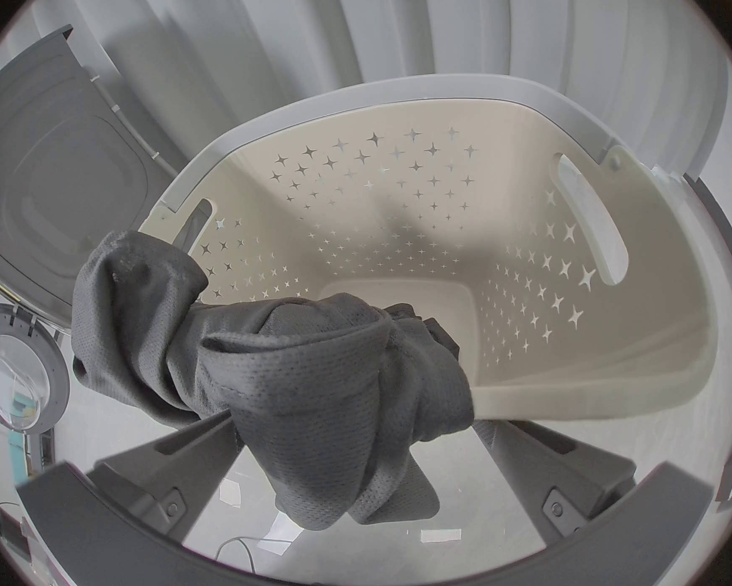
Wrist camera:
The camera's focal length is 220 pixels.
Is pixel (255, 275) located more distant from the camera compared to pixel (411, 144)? yes
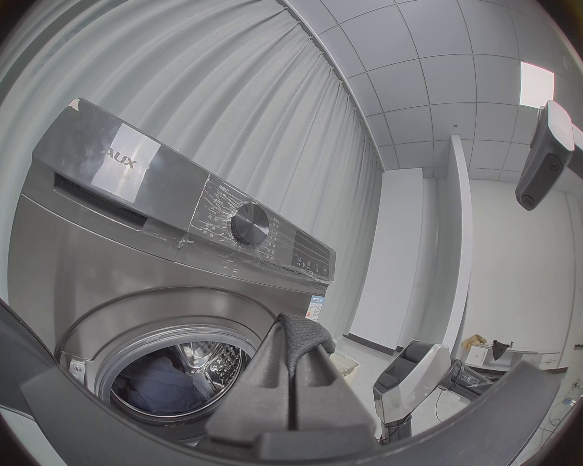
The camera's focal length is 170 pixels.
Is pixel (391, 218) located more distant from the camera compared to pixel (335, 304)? yes
